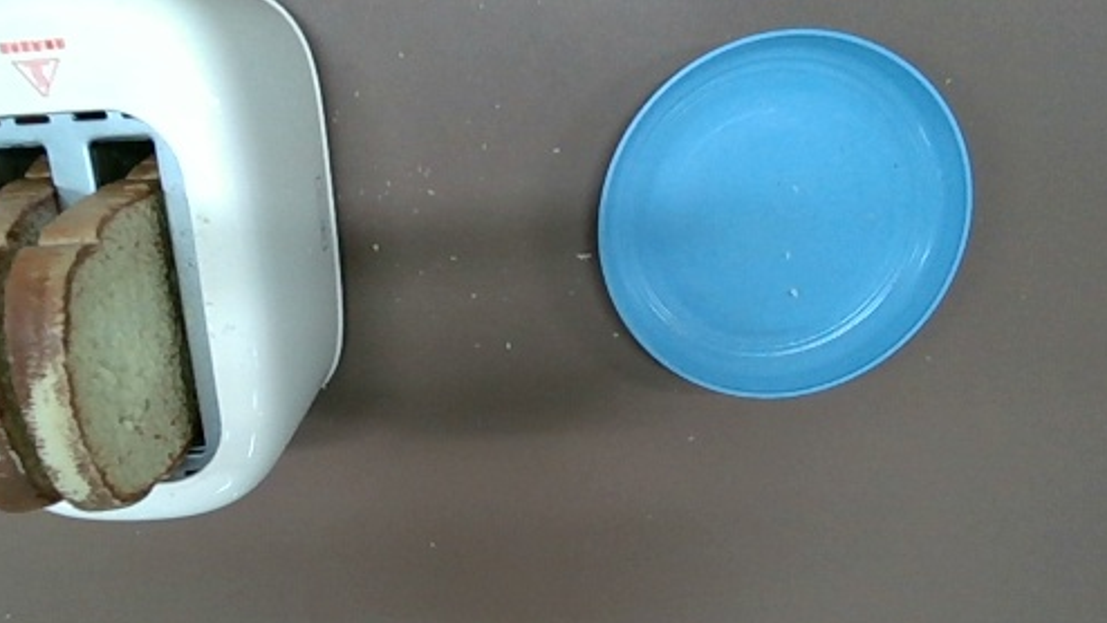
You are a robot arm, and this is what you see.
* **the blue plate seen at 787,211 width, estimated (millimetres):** 200
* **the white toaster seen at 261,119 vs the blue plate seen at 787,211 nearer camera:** white toaster
